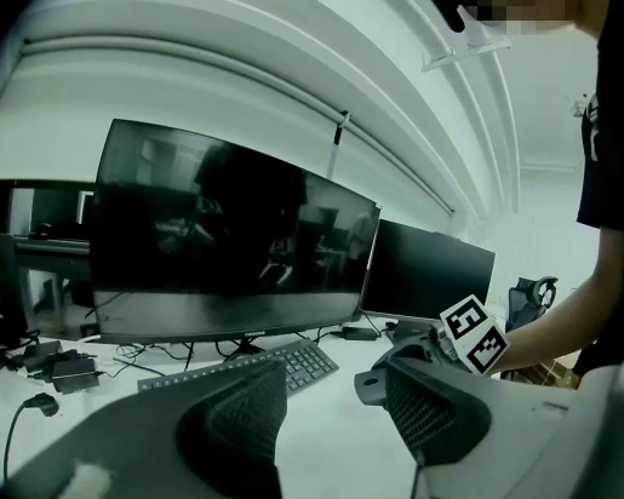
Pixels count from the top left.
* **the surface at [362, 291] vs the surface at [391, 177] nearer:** the surface at [362, 291]
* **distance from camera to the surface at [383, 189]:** 116cm
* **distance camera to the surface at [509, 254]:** 178cm
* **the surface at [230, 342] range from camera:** 46cm
